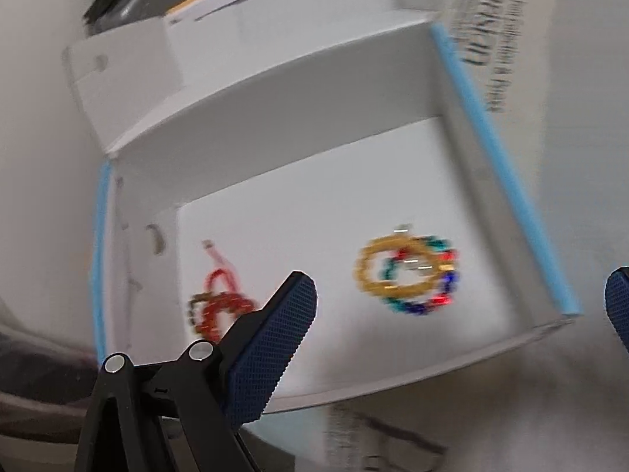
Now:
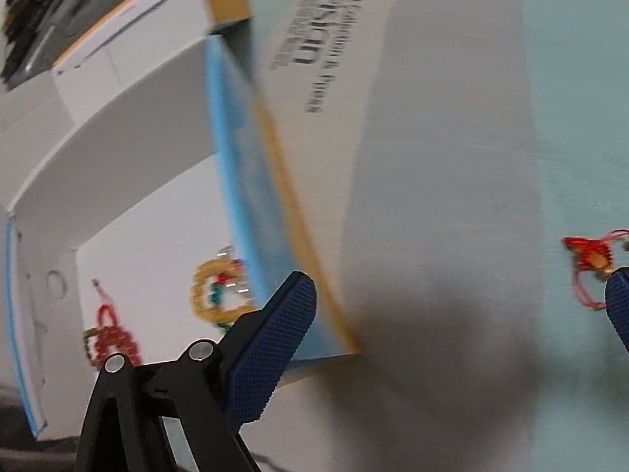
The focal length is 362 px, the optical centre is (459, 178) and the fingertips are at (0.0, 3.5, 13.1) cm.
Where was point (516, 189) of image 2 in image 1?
out of view
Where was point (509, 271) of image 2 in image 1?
out of view
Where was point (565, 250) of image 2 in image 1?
out of view
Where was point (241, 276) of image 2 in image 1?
[426, 254]
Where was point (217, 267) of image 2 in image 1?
[397, 242]
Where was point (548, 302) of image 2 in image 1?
out of view
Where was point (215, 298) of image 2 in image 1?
[388, 273]
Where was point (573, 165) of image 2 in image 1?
out of view
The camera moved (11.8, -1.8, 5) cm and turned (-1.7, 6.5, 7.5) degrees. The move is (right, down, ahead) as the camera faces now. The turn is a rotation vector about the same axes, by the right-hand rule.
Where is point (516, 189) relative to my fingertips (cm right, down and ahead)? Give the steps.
In image 1: out of view, so can't triangulate
Depth by eye ≈ 28.1 cm
Right of the camera = (x - centre x) * depth / focal length = (516 - 459) * 28.1 / 362 = 4.4 cm
Down from the camera = (y - centre y) * depth / focal length = (189 - 178) * 28.1 / 362 = 0.9 cm
Offset = (right, down, depth) - fingertips = (4.4, 0.9, 28.1) - (0.0, 3.5, 13.1) = (4.4, -2.6, 15.0) cm
Would closing now pinch that exact spot? no
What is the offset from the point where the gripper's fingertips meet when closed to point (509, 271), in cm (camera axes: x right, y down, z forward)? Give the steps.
In image 1: out of view, so can't triangulate
Depth by eye ≈ 25.5 cm
Right of the camera ≈ 3.6 cm
Down from the camera ≈ 6.7 cm
Offset = (right, down, depth) - fingertips = (3.6, 6.7, 25.5) - (0.0, 3.5, 13.1) = (3.6, 3.2, 12.4) cm
Would closing now pinch that exact spot? no
